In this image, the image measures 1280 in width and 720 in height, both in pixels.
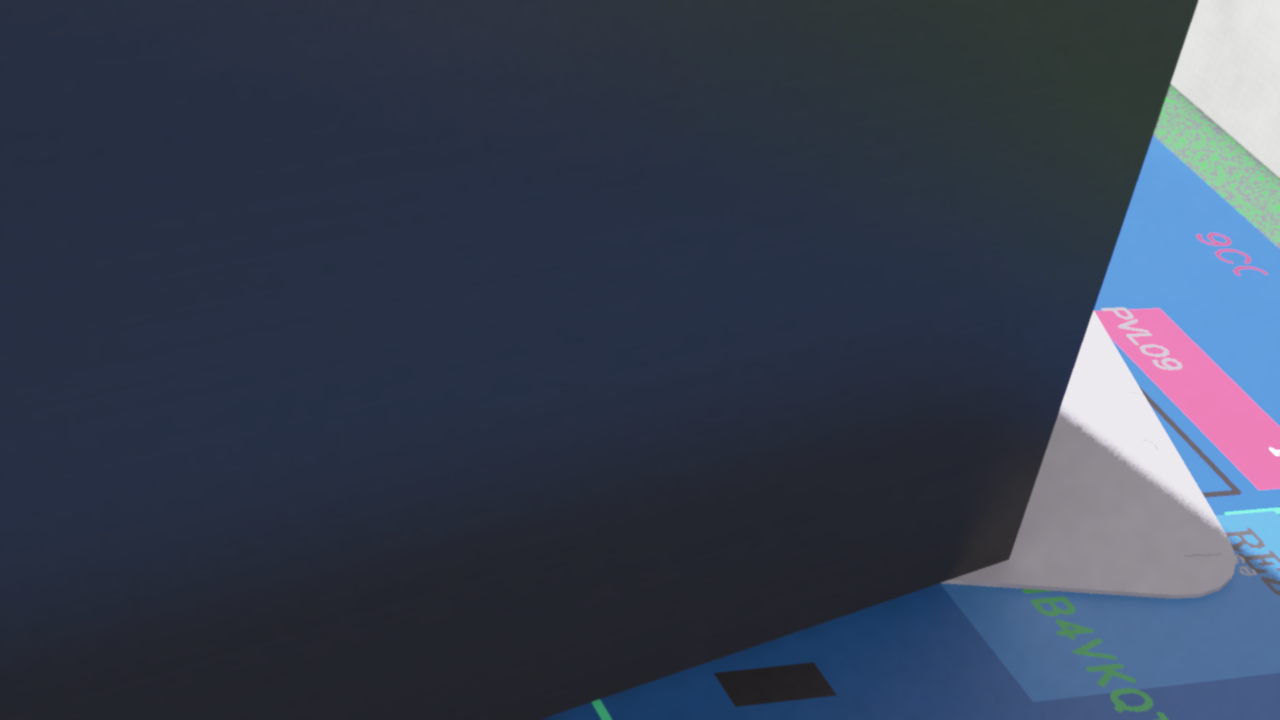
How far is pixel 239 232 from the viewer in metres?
0.292

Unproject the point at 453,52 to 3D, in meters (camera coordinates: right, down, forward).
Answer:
(-0.021, -0.034, 0.298)

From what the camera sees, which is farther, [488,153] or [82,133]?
[488,153]

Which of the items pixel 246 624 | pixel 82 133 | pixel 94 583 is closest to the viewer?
pixel 82 133

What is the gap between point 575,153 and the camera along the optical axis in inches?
12.58

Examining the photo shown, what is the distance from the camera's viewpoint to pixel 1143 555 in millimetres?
446

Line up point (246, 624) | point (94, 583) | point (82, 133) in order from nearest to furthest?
point (82, 133) < point (94, 583) < point (246, 624)

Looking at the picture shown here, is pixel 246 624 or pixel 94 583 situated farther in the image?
pixel 246 624

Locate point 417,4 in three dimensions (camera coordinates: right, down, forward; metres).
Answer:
(-0.024, -0.039, 0.291)

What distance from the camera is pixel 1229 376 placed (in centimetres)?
50.8

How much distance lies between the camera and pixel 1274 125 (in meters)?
2.462

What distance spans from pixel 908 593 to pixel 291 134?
16.6 centimetres

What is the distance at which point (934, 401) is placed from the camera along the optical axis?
1.305 feet

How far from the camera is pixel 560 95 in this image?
0.313 meters

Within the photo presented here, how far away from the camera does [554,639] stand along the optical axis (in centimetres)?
36.9

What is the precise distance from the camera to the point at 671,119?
1.074 ft

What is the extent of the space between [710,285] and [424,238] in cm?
5.2

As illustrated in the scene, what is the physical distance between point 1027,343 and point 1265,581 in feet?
0.244

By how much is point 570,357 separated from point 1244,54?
225.0 cm

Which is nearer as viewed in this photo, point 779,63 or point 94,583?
point 94,583

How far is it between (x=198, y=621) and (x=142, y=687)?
10mm

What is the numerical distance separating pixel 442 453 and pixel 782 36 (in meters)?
0.067

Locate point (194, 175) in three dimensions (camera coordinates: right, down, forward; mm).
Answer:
(-47, -20, 284)
